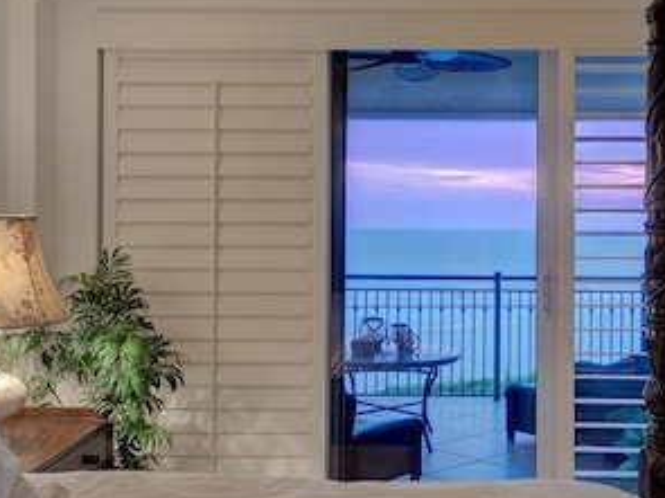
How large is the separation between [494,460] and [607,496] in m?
1.83

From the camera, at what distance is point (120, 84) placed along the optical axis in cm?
330

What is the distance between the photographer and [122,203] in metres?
3.32

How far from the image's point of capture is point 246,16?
3.18m

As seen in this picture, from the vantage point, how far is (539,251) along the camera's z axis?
10.4 ft

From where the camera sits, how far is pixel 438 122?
3285mm

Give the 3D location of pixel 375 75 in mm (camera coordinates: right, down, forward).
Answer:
(196, -776, 3298)

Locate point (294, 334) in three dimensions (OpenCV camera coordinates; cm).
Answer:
(-15, 36, 325)

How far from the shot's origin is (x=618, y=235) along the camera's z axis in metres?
3.05

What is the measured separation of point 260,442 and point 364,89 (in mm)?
1600

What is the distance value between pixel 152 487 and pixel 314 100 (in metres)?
1.95

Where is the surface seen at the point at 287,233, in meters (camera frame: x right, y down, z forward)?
(-0.18, -0.07, 3.23)

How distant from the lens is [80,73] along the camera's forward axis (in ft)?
10.8

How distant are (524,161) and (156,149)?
159 cm

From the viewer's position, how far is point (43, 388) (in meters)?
2.94

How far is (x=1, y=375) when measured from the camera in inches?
98.5

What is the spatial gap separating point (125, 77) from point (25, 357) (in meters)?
1.22

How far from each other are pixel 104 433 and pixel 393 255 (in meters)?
1.39
